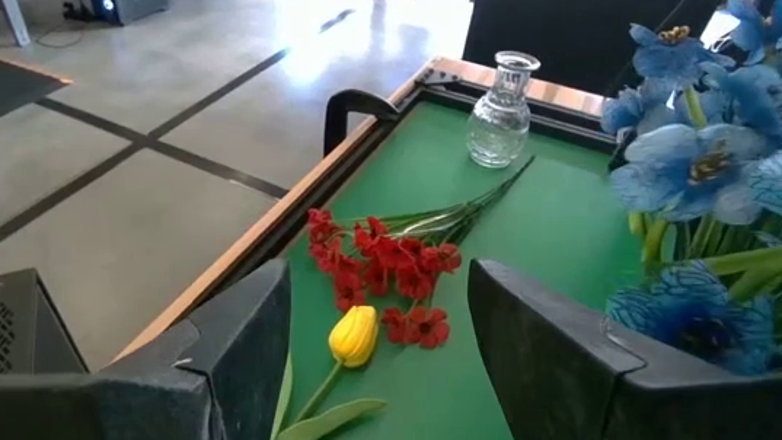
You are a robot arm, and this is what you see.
The photo places the blue blooms at a depth of 4.5 inches.
The yellow bud sits 10.9 inches from the gripper's fingertips.
Laterally, the blue blooms lie away from the gripper tips by 3.2 inches to the right.
